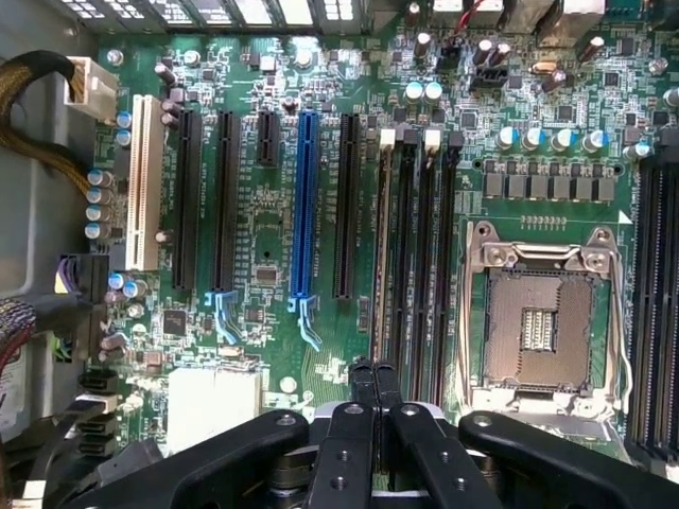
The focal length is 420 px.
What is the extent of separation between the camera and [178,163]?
8.08 inches

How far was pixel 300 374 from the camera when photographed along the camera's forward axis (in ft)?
0.693

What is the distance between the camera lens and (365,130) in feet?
0.682

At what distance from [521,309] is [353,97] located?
0.133 metres

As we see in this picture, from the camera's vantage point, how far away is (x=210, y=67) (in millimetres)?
214

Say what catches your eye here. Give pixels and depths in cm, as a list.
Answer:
- ram [380,255]: 20.6 cm
- open processor socket [543,318]: 20.1 cm

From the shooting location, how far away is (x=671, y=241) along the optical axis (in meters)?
0.194

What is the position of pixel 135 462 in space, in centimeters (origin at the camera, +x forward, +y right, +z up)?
(16.8, -8.3, -8.3)

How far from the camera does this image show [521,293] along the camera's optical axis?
20.1 cm

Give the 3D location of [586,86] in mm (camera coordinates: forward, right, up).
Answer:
(200, 120, 84)

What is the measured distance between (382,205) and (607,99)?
11.9 centimetres

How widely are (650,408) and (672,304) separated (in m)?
0.050

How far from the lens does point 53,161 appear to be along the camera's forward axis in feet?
0.642

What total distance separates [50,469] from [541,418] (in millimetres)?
222

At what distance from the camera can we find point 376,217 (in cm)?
20.7
